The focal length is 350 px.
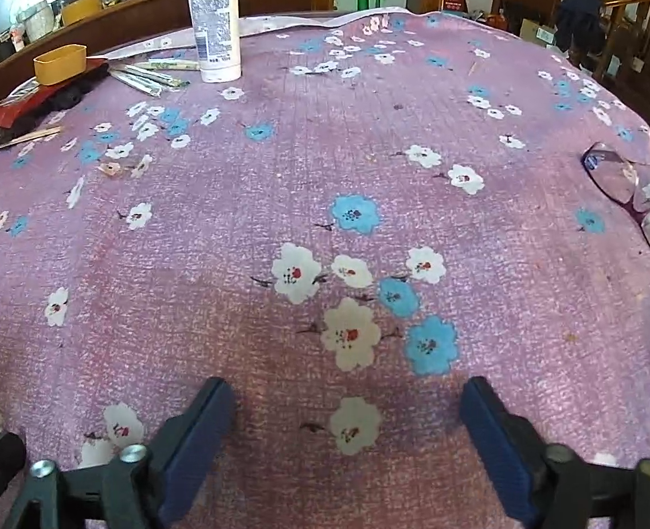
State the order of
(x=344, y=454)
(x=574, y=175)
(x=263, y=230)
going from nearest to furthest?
(x=344, y=454) < (x=263, y=230) < (x=574, y=175)

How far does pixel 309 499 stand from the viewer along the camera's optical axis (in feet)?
0.31

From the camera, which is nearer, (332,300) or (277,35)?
(332,300)

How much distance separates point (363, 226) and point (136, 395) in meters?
0.13

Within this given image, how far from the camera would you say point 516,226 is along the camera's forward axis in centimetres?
16.9

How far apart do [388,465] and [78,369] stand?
133 millimetres

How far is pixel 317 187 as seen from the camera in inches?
7.39

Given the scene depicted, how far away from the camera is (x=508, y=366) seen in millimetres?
121

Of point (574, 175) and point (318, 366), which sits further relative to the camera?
point (574, 175)

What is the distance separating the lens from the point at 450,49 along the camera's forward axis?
369 mm

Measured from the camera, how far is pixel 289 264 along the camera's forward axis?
0.503ft

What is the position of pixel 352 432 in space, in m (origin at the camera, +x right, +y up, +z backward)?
(0.009, -0.056, -0.109)

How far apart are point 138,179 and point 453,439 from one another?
0.735 ft

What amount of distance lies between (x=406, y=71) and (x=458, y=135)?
0.13 meters

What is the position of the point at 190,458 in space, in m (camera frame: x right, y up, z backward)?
(-0.033, -0.046, -0.071)

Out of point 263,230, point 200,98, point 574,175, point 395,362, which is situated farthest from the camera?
point 200,98

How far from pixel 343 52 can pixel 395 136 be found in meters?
0.20

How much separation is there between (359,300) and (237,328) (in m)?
0.05

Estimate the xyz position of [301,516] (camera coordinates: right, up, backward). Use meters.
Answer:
(-0.009, -0.079, -0.091)

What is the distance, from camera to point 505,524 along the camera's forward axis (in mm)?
83

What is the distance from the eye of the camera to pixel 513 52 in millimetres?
370

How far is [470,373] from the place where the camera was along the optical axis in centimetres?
12.0
